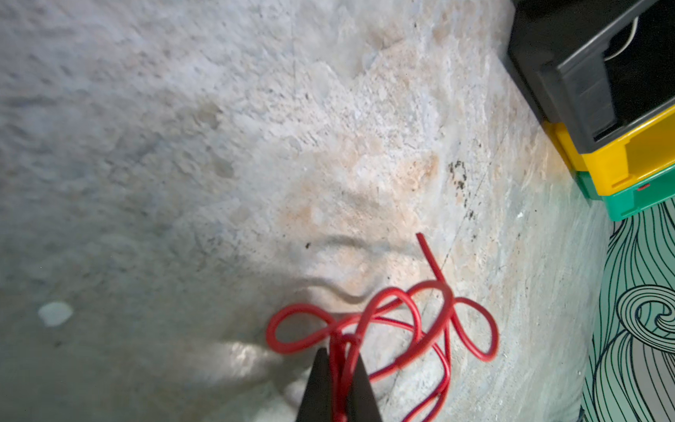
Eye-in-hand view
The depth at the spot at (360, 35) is 9.8 centimeters.
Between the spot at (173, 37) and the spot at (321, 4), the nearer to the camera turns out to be the spot at (173, 37).
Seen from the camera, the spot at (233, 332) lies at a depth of 7.9 centimeters.
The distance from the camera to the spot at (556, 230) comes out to 29.5 centimeters.
